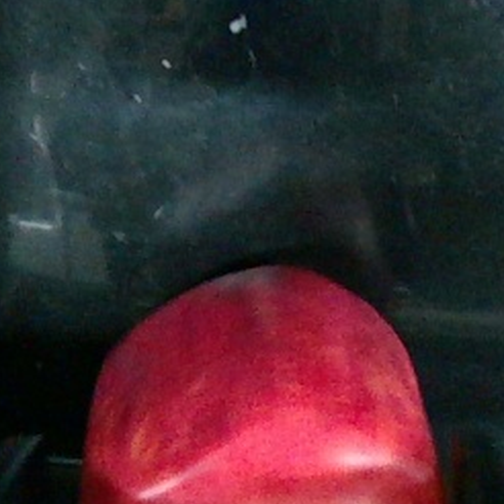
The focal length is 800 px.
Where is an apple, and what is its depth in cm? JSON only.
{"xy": [263, 459], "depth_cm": 12.4}
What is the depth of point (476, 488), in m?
0.128
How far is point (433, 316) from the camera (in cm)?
19.2
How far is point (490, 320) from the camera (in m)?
0.193
